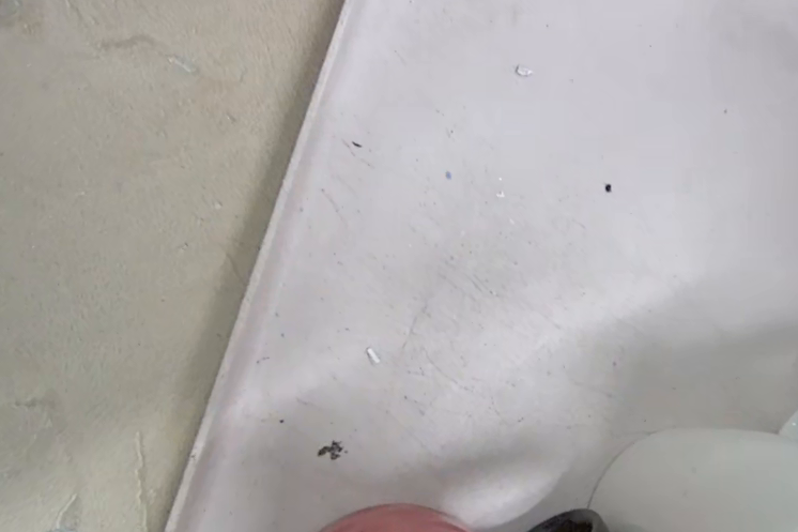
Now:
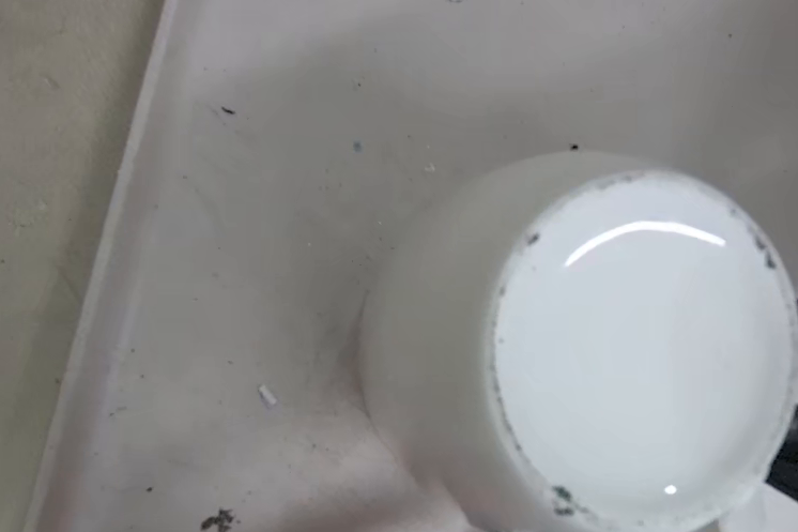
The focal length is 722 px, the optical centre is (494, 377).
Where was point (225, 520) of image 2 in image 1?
[336, 450]
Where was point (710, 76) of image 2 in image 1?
[710, 140]
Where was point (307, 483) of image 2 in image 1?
[399, 425]
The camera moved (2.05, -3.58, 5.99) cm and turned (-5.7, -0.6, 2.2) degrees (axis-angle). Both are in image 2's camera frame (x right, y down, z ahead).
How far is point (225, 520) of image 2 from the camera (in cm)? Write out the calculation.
In image 1: (336, 450)
Lens distortion: small, but non-square pixels can throw off triangulation
Depth by eye ≈ 19.5 cm
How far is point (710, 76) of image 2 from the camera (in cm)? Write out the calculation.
In image 1: (710, 140)
Lens distortion: small, but non-square pixels can throw off triangulation
Depth by eye ≈ 22.1 cm
